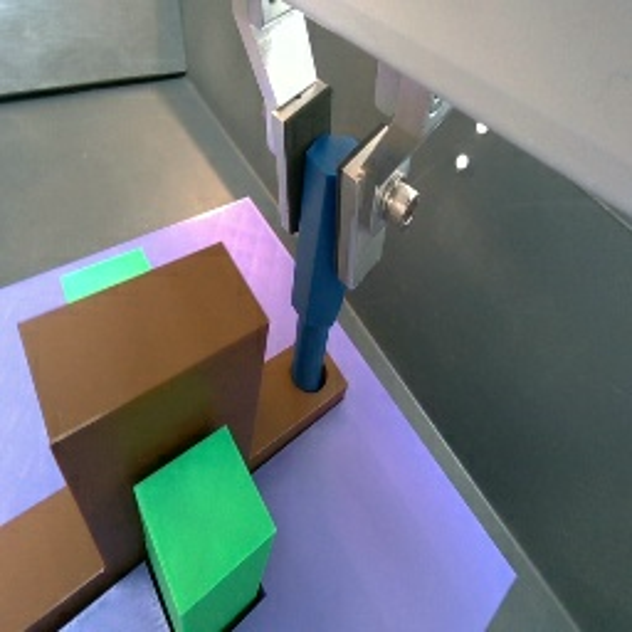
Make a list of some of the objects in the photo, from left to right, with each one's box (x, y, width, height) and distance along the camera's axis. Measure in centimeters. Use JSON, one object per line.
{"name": "purple board", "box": [0, 200, 514, 432], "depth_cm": 17.3}
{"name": "brown block", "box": [0, 489, 104, 143], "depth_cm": 13.2}
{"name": "brown block", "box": [20, 247, 247, 333], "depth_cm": 9.7}
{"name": "green block", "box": [62, 249, 89, 55], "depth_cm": 14.9}
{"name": "green block", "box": [133, 427, 143, 205], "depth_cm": 10.8}
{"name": "brown block", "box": [249, 348, 99, 121], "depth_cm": 18.4}

